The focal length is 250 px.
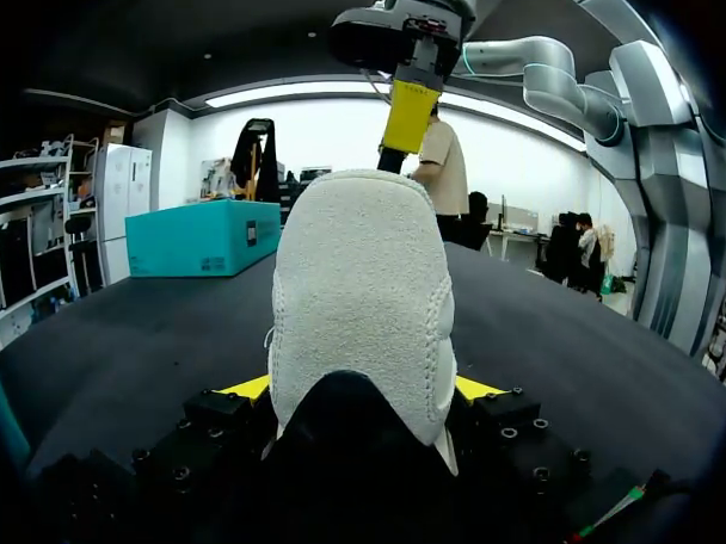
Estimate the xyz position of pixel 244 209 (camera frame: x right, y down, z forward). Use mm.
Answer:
(-240, -129, 462)

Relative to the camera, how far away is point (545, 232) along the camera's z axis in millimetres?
3315

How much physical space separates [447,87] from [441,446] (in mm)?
3640

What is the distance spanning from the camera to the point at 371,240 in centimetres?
6.8

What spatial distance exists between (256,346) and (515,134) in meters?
4.358

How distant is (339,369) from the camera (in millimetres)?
62

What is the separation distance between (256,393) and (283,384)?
28mm

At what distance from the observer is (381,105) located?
9.542 ft

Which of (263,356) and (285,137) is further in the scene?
(285,137)

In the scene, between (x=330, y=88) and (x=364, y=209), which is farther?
(x=330, y=88)

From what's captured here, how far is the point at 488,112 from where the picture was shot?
272.9 centimetres

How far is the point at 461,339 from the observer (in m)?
0.221

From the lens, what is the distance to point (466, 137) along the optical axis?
3009 millimetres

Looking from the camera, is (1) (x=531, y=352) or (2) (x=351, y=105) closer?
(1) (x=531, y=352)

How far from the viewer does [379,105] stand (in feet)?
9.538

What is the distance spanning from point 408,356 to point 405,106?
0.410 feet

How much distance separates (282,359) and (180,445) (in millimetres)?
41

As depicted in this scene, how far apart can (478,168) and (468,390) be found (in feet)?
12.216

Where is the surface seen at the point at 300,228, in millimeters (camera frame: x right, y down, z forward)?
(-18, -13, 70)

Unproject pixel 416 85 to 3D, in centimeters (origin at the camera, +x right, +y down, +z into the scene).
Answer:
(2.9, -10.2, 10.8)

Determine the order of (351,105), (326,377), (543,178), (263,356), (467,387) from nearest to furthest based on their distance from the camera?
(326,377) < (467,387) < (263,356) < (351,105) < (543,178)

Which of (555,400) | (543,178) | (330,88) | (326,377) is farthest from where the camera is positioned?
(543,178)

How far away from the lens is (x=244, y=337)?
21.4cm
